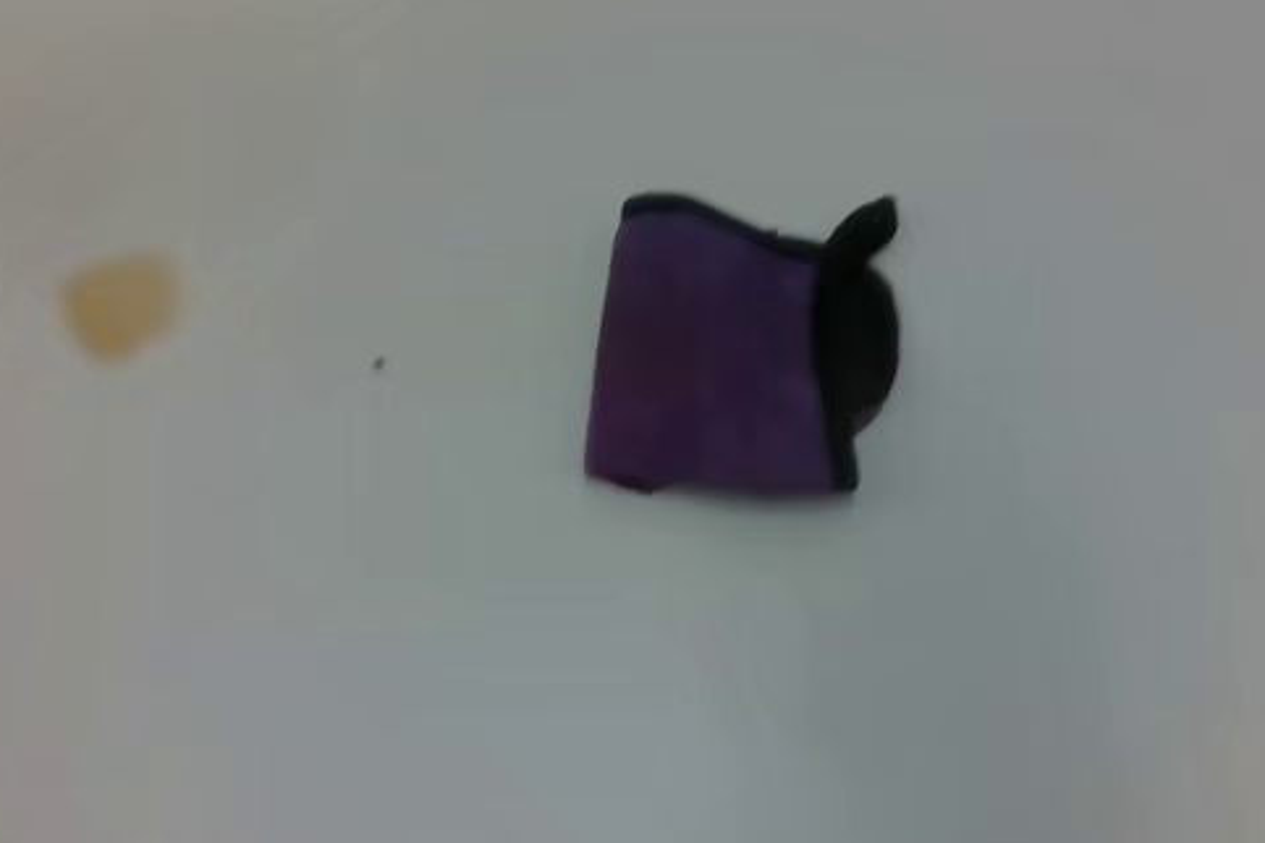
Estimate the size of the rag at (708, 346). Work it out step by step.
Physical size ≈ 11.4 cm
Opposite edges: (599, 345), (900, 349)
Size in pixels = √((900 − 599)² + (349 − 345)²) = 301 px
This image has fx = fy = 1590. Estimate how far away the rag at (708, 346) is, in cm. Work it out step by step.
Depth = focal length × physical size ÷ size in pixels = 1590 × 11.4 ÷ 301 = 60.2 cm
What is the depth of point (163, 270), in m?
0.618
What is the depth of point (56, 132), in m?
0.654
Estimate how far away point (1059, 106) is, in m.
0.656
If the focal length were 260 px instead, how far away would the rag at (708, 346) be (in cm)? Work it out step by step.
Depth = focal length × physical size ÷ size in pixels = 260 × 11.4 ÷ 301 = 9.8 cm
